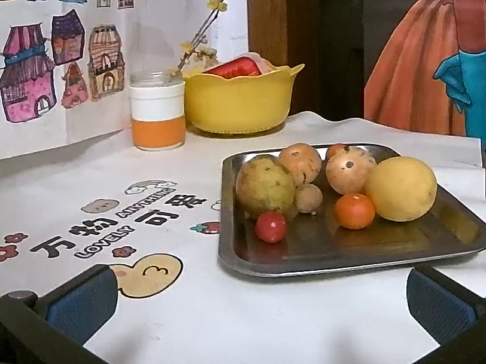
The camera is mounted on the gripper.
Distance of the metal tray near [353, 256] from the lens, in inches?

approx. 11.6 in

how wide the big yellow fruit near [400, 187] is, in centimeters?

approx. 5.7 cm

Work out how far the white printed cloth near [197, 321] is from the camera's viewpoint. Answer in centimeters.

approx. 24.9 cm

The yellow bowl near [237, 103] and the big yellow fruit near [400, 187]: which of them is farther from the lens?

the yellow bowl

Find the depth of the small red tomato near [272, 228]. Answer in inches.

approx. 13.5 in

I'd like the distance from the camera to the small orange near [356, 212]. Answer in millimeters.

approx. 360 mm

